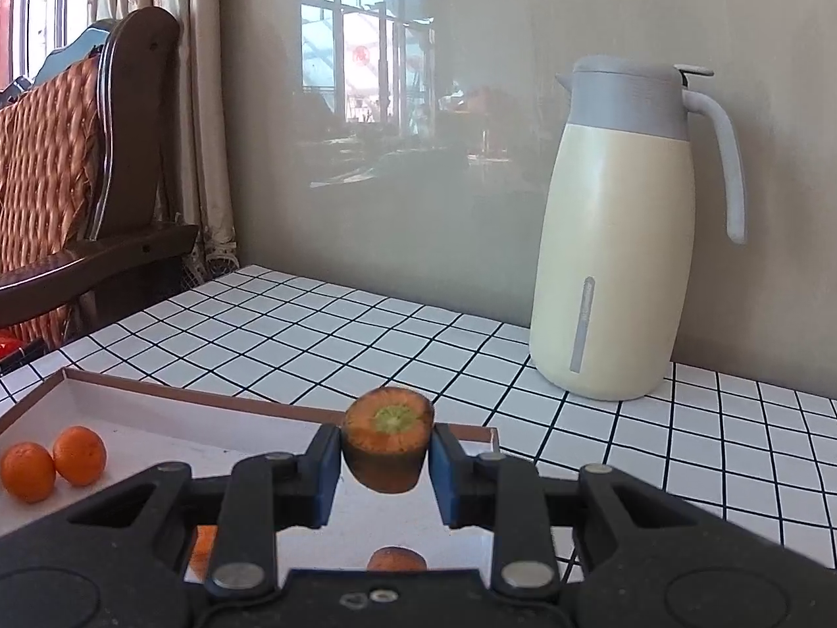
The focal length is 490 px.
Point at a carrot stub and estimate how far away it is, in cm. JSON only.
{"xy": [389, 445], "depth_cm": 13.3}
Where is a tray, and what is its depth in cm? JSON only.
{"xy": [134, 399], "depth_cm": 32.5}
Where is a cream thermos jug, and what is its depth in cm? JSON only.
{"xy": [618, 241], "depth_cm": 32.9}
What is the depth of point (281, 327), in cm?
51.1
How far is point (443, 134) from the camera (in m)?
0.52
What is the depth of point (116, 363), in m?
0.44
